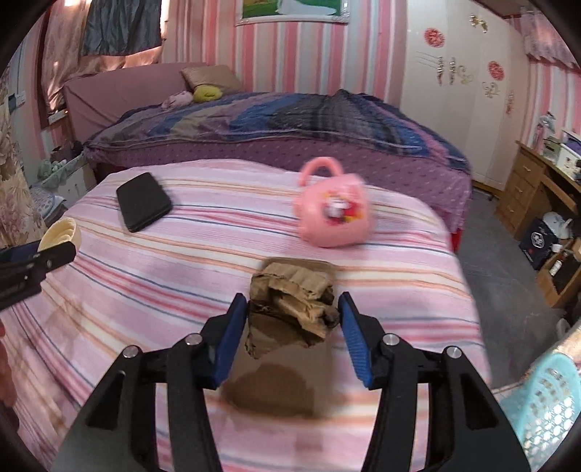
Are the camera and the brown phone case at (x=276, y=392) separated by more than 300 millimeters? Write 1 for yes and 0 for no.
0
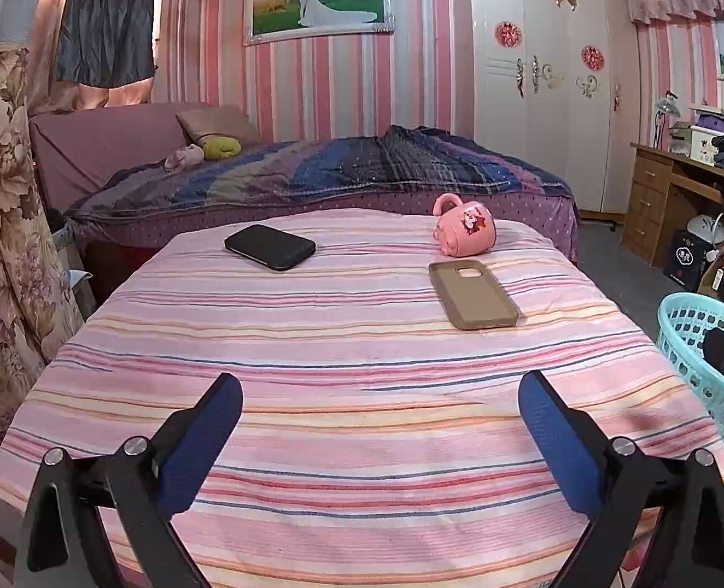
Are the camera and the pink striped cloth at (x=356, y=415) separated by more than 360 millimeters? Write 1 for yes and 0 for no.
0
